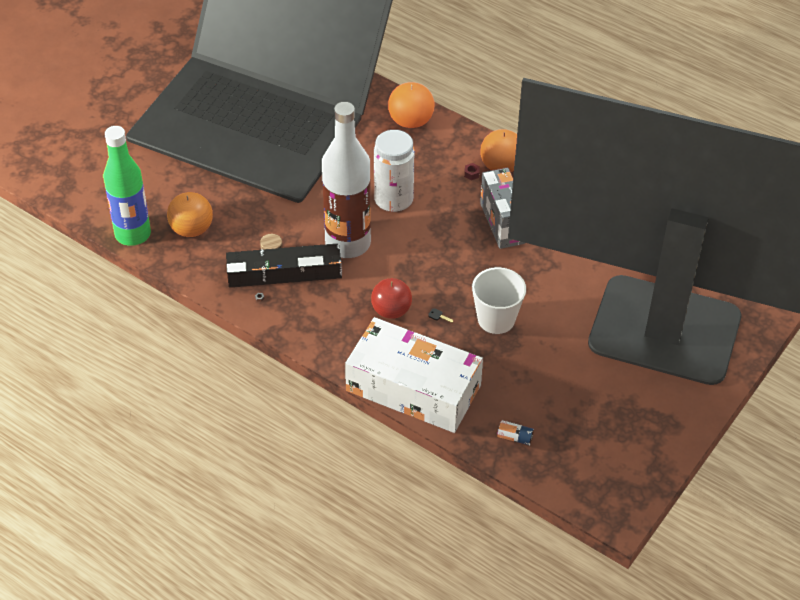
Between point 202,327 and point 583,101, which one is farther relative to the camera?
point 202,327

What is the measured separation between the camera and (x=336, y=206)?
2520 millimetres

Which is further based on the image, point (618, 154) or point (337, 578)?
point (337, 578)

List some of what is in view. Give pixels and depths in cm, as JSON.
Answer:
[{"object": "laptop", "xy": [267, 89], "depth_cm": 285.3}, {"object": "jar", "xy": [394, 170], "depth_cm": 259.5}]

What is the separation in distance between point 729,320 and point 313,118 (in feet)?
2.68

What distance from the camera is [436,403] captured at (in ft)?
7.71

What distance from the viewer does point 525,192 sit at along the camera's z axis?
238.4 cm

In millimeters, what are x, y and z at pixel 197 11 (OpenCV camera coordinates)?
(-385, -549, 3008)

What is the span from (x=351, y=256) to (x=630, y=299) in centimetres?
46.1

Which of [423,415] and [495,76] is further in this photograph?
[495,76]

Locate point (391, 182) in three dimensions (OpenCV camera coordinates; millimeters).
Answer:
(-14, -195, 2617)

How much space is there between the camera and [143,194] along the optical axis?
256.6 centimetres

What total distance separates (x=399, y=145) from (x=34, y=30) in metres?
0.82

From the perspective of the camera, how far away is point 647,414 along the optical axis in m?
2.41

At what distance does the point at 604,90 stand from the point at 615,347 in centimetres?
140.7

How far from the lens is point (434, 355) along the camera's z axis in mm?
2392

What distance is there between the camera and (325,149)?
2.76 m

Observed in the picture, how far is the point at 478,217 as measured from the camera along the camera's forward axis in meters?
2.67
